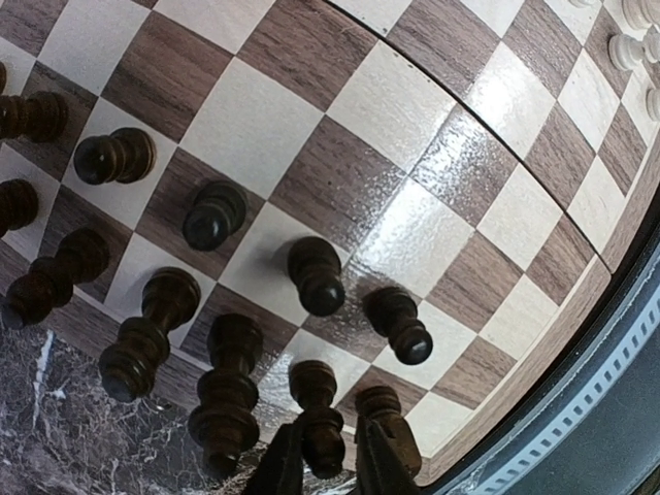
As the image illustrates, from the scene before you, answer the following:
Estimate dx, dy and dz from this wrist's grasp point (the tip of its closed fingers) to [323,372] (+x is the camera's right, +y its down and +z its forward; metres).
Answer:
(-0.002, -0.012, 0.022)

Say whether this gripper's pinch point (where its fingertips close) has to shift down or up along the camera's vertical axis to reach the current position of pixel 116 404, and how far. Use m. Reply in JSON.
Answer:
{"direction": "down", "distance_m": 0.024}

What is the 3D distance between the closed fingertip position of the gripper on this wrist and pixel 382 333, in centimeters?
3.5

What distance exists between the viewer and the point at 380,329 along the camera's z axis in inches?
4.22

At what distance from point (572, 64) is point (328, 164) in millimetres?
102

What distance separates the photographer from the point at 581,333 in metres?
0.168

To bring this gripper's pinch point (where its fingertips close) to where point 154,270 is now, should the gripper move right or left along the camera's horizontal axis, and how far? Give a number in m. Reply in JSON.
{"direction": "left", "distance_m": 0.055}

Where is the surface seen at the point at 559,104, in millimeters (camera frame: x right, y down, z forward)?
(86, -52, 100)

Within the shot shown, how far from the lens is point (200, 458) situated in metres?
0.160

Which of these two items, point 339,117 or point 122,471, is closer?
point 339,117

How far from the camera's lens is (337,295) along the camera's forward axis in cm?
8.3

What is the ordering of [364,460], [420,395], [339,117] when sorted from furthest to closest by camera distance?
[420,395] → [339,117] → [364,460]

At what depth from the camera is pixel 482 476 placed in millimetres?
192

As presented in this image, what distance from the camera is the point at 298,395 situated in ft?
0.351

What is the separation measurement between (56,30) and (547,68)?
164mm

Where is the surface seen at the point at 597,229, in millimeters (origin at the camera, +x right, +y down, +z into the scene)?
(116, -8, 117)

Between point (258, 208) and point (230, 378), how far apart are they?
0.157ft

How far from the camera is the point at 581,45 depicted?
0.094 metres

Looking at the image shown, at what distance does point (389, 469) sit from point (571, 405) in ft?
0.678

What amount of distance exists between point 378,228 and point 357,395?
0.064m

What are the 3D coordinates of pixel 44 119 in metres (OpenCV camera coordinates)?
(-0.079, -0.037, 0.075)

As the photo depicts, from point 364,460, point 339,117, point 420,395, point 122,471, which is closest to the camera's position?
point 364,460

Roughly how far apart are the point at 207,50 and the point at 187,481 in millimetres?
212

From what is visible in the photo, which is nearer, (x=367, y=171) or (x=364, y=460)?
(x=364, y=460)

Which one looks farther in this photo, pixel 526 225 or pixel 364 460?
pixel 526 225

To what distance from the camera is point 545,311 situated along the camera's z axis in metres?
0.125

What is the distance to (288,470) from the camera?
0.068m
